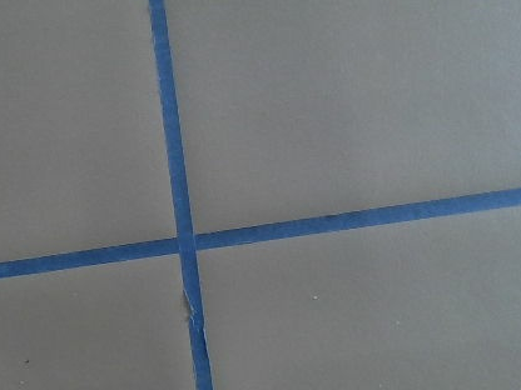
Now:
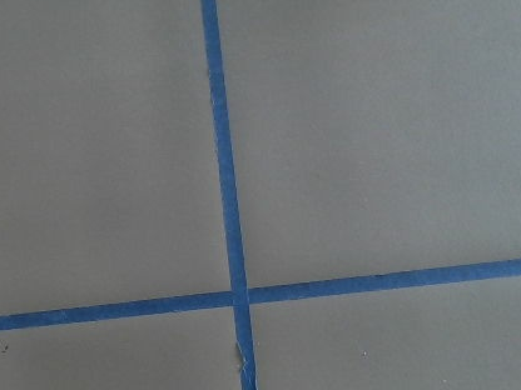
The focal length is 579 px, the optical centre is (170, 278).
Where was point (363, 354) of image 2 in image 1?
[314, 298]
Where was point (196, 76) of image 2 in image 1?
[136, 14]
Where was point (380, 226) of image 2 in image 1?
[329, 165]
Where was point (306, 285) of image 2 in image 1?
[254, 229]
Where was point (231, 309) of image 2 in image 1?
[177, 256]
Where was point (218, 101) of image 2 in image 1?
[160, 39]
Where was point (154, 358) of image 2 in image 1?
[100, 309]
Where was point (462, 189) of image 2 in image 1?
[414, 123]
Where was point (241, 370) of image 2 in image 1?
[188, 319]
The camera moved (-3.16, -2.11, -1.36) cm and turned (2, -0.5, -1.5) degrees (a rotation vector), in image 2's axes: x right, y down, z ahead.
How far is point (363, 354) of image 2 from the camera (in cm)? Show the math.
In image 1: (314, 298)
Lens distortion: small
Corrected for the turn = (314, 298) rotated by (-2, 0.5, 1.5) degrees = (319, 322)
Disparity in x = 319 − 363 = -44 px
Pixels from centre = 319 − 170 = 149 px
Depth = (focal length × move right − pixels from centre × move ahead) / disparity = (579 × (-3.16) − 149 × (-1.36)) / (-44) = (-1829.64 − (-202.64)) / (-44) = -1627 / (-44) = 37.0 cm
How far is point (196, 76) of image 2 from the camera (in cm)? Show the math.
In image 1: (136, 14)
Lens distortion: small
Corrected for the turn = (136, 14) rotated by (-2, 0.5, 1.5) degrees = (148, 37)
Disparity in x = 148 − 196 = -48 px
Pixels from centre = 148 − 170 = -22 px
Depth = (focal length × move right − pixels from centre × move ahead) / disparity = (579 × (-3.16) − (-22) × (-1.36)) / (-48) = (-1829.64 − 29.92) / (-48) = -1859.56 / (-48) = 38.7 cm
